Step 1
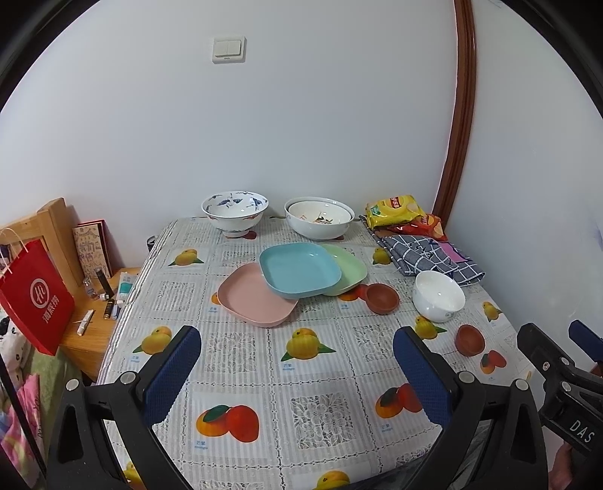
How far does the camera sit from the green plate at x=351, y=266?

about 20.8 inches

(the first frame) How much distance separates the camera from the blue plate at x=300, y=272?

about 17.5 inches

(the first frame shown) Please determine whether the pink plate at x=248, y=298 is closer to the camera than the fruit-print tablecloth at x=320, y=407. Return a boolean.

false

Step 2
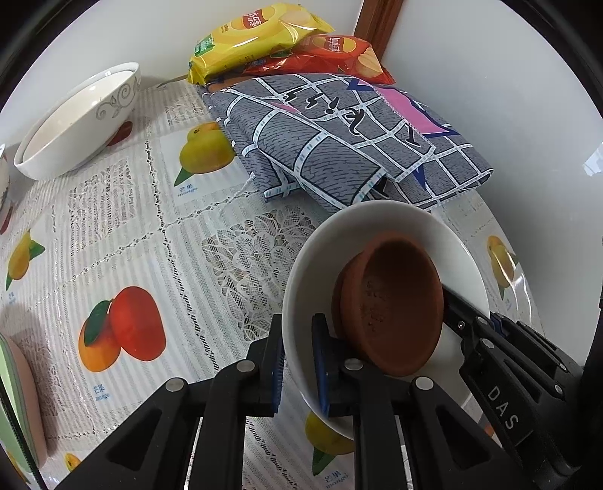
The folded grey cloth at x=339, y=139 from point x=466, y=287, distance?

about 4.7 inches

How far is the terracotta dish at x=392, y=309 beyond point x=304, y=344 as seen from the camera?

about 1.2 inches

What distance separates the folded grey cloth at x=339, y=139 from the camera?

about 4.8 inches

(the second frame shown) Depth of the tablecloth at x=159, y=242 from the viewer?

about 5.7 inches

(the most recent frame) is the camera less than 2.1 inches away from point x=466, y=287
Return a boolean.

false

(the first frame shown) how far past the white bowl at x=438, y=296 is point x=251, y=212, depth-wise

about 8.6 inches

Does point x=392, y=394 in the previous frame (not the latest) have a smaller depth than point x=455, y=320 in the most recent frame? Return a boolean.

false

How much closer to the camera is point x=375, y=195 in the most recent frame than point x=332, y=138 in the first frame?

18.0 inches

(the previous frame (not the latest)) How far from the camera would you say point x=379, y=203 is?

about 27.0 inches

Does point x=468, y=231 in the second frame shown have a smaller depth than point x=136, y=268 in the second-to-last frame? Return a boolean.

true

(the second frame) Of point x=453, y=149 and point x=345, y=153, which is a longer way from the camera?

point x=453, y=149

